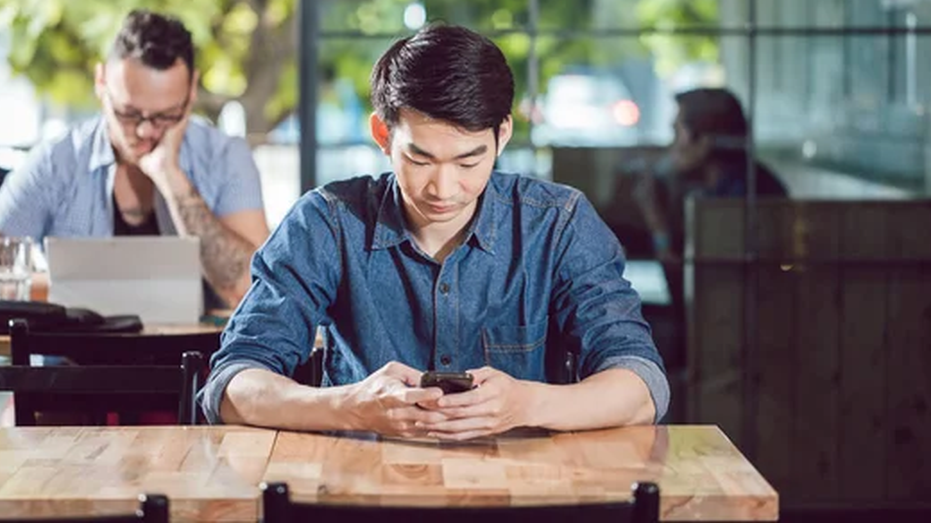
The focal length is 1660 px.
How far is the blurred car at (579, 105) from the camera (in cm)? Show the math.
Edge pixels: (539, 109), (640, 109)
Real size ≈ 32.4 cm
Size in the image = 640 - 539 = 101 px
Depth = focal length · real size / size in the image = 1660 · 32.4 / 101 = 532.5 cm
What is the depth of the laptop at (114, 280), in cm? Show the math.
Edge pixels: (49, 282), (202, 280)
Real size ≈ 34.5 cm
Size in the image = √((202 - 49)² + (282 - 280)²) = 153 px
Depth = focal length · real size / size in the image = 1660 · 34.5 / 153 = 374.3 cm
